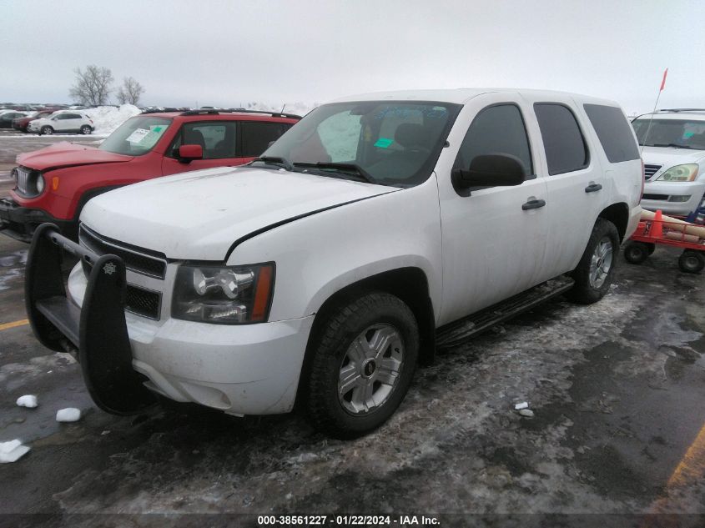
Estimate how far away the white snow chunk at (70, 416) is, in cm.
298.8
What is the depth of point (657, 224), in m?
5.984
